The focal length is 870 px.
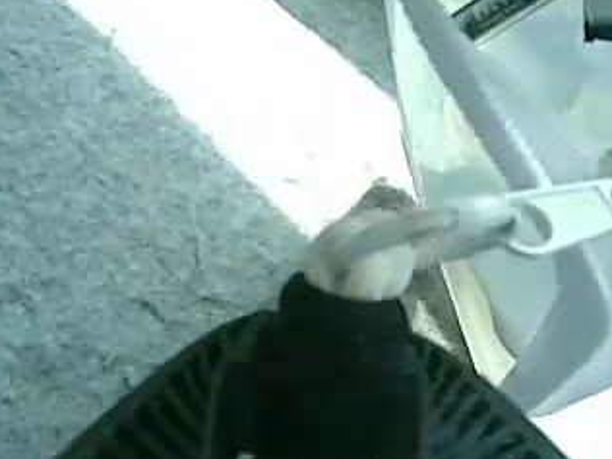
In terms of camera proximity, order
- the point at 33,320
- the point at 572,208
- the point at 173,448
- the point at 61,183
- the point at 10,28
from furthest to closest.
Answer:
the point at 10,28 → the point at 61,183 → the point at 33,320 → the point at 572,208 → the point at 173,448

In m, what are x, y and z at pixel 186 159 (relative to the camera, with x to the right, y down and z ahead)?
(-0.044, -0.026, 0.326)

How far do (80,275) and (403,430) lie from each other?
0.184 meters

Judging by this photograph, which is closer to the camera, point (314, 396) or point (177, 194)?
point (314, 396)

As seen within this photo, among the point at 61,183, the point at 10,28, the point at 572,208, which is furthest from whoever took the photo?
the point at 10,28

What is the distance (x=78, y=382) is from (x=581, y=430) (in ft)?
0.551

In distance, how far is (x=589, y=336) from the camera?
143 millimetres

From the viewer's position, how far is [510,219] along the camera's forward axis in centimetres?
12.0

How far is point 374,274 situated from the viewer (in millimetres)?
118

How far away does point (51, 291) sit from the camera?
276 millimetres

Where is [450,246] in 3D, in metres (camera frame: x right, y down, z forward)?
(0.020, 0.002, 0.120)

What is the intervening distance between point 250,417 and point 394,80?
0.296 meters

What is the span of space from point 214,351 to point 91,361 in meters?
0.153

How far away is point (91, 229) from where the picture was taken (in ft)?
0.966

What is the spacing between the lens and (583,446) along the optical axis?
0.976 ft

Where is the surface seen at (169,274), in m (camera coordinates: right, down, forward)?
(-0.045, 0.014, 0.292)

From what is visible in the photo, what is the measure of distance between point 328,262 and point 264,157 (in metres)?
0.223

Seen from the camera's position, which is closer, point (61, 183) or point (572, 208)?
point (572, 208)

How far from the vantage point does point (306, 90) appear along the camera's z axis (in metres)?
0.373

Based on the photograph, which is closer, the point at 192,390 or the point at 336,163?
the point at 192,390

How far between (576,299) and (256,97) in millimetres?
238

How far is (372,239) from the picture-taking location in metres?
0.119

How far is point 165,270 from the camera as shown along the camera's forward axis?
0.960 feet
